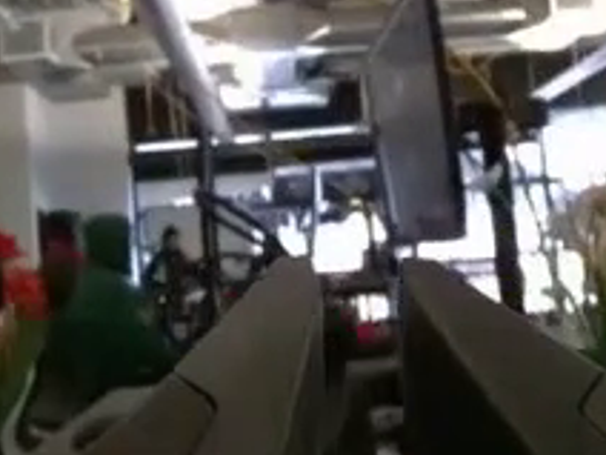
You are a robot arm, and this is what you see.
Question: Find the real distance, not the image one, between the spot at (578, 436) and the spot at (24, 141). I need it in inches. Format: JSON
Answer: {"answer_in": 223.4}

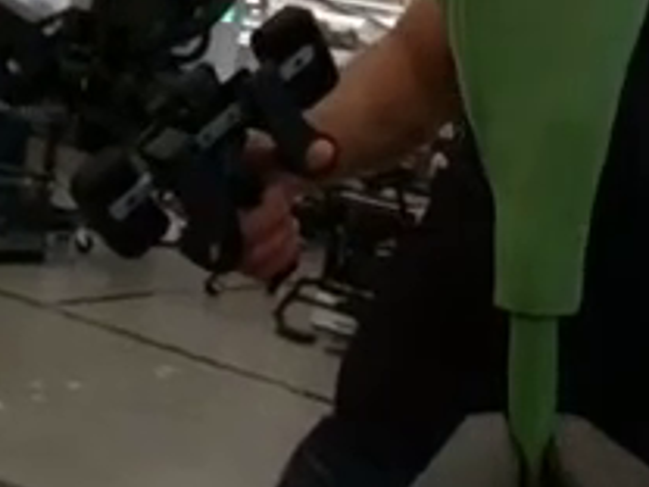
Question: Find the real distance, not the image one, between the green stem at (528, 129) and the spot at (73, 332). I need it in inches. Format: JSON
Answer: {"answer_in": 186.0}

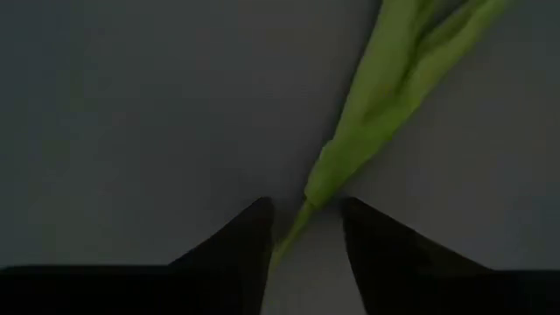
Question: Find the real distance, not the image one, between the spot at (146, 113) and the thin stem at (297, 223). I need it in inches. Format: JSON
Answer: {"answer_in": 2.7}

